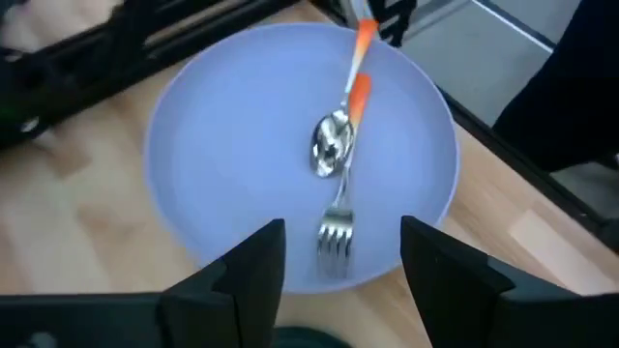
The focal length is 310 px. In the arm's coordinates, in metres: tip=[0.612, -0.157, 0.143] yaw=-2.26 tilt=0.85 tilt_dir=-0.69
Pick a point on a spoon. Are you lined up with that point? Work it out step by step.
Spoon: pixel (333, 150)
Where the gripper would land, going straight down: (328, 286)
Gap right in the picture ~ 0.006 m
Gap up in the picture ~ 0.107 m
Picture right, in the arm's axes = (cos(yaw), sin(yaw)) = (cos(-2.26), sin(-2.26)) = (-0.636, -0.772)
Picture up, in the arm's axes = (-sin(yaw), cos(yaw)) = (0.772, -0.636)
Move = gap right * picture right + gap up * picture up = 0.006 * (-0.636, -0.772) + 0.107 * (0.772, -0.636) = (0.079, -0.073) m
Target = tip + move = (0.612, -0.157) + (0.079, -0.073) = (0.691, -0.230) m
Distance to move = sqrt(0.079**2 + (-0.073)**2) = 0.108 m
Lined up (within 0.02 m)? 0.108 >= 0.02, so no
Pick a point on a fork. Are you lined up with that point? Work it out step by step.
Fork: pixel (337, 230)
Where the gripper would land, going straight down: (328, 286)
Gap right in the picture ~ 0.007 m
Gap up in the picture ~ 0.042 m
Picture right, in the arm's axes = (cos(yaw), sin(yaw)) = (cos(-2.26), sin(-2.26)) = (-0.636, -0.772)
Picture up, in the arm's axes = (-sin(yaw), cos(yaw)) = (0.772, -0.636)
Move = gap right * picture right + gap up * picture up = 0.007 * (-0.636, -0.772) + 0.042 * (0.772, -0.636) = (0.028, -0.032) m
Target = tip + move = (0.612, -0.157) + (0.028, -0.032) = (0.640, -0.189) m
Distance to move = sqrt(0.028**2 + (-0.032)**2) = 0.043 m
Lined up (within 0.02 m)? 0.043 >= 0.02, so no
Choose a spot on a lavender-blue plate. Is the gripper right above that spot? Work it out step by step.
Lavender-blue plate: pixel (242, 165)
Where the gripper would land, going straight down: (328, 286)
Gap right in the picture ~ -0.070 m
Gap up in the picture ~ 0.099 m
Picture right, in the arm's axes = (cos(yaw), sin(yaw)) = (cos(-2.26), sin(-2.26)) = (-0.636, -0.772)
Picture up, in the arm's axes = (-sin(yaw), cos(yaw)) = (0.772, -0.636)
Move = gap right * picture right + gap up * picture up = -0.070 * (-0.636, -0.772) + 0.099 * (0.772, -0.636) = (0.121, -0.009) m
Target = tip + move = (0.612, -0.157) + (0.121, -0.009) = (0.733, -0.166) m
Distance to move = sqrt(0.121**2 + (-0.009)**2) = 0.121 m
Lined up (within 0.02 m)? 0.121 >= 0.02, so no
